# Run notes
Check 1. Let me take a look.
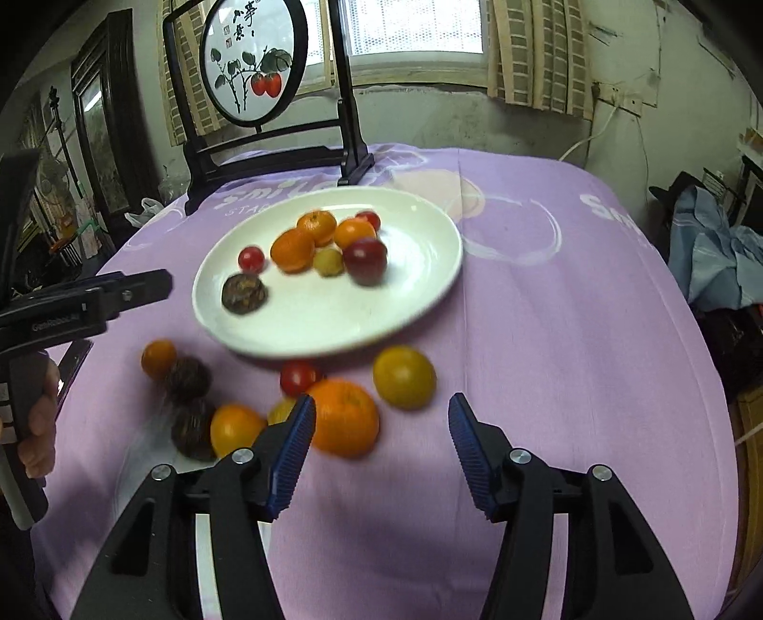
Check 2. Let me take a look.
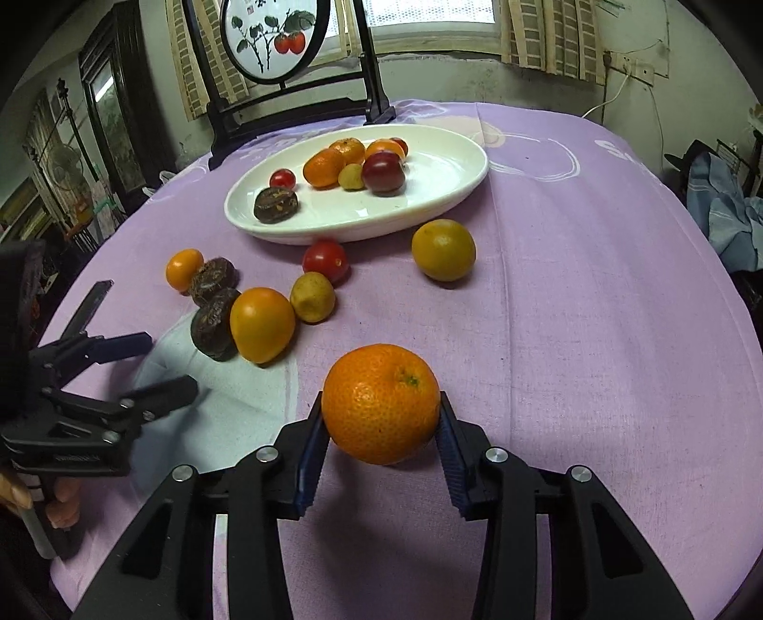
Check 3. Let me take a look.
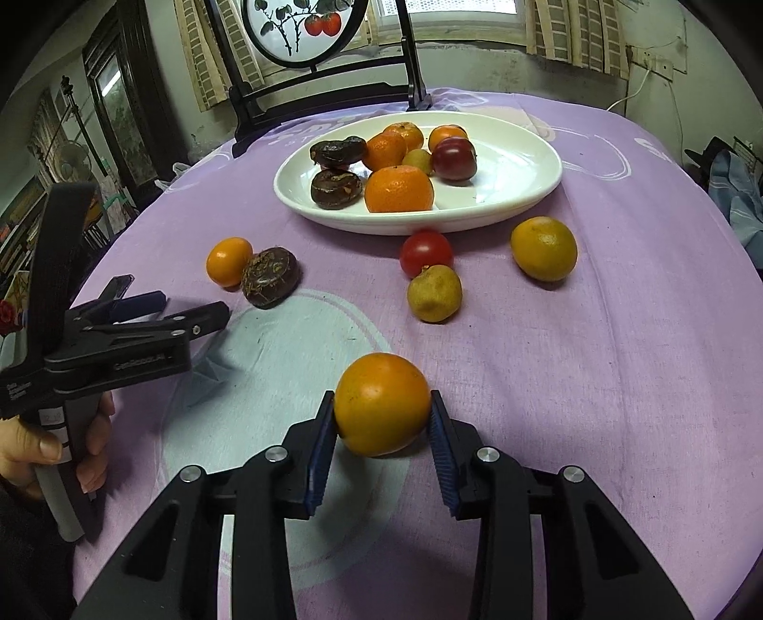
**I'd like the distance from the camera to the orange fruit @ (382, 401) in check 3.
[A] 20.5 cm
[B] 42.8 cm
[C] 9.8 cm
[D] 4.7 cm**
C

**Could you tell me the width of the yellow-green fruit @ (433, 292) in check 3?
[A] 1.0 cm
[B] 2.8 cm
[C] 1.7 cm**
B

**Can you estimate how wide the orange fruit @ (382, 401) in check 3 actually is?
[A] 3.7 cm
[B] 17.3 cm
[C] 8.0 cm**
A

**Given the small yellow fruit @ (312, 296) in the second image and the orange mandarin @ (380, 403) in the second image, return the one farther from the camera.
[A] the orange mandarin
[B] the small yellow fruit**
B

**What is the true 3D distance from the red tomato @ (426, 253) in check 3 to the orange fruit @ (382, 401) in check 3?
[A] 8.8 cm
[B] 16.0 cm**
A

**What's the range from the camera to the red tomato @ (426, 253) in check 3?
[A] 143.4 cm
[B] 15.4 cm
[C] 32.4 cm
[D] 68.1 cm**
B

